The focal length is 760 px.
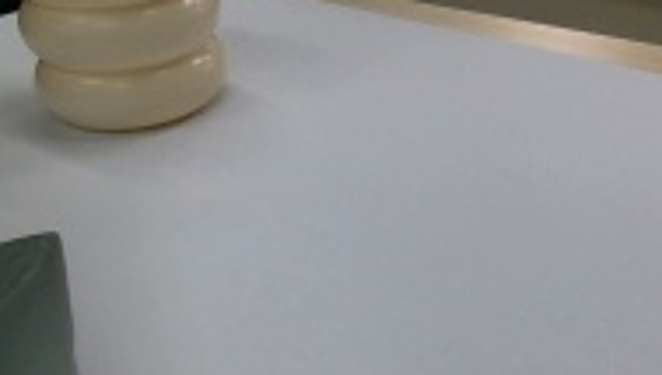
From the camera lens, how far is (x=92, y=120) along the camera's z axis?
1.300 feet

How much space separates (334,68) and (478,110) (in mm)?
103

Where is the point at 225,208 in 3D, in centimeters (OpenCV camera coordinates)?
(-4.5, 0.9, 33.2)

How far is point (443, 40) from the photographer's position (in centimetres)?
49.7

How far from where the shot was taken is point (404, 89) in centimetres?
42.9

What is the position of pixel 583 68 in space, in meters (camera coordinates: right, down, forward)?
(0.148, -0.070, 0.442)

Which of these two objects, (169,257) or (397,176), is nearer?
(169,257)

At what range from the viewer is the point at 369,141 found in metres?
0.38

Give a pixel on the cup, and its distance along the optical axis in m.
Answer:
(120,19), 0.372 m

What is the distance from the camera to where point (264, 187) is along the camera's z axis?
343mm

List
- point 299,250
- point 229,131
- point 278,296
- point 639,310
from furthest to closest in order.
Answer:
point 229,131 → point 299,250 → point 278,296 → point 639,310

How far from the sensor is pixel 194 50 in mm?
403

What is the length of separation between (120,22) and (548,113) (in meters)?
0.22

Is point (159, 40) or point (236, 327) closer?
point (236, 327)

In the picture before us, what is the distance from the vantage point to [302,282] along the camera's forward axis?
28.2 centimetres

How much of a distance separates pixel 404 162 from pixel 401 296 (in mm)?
100

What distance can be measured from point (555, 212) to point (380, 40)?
229mm

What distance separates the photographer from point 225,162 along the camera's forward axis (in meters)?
0.37
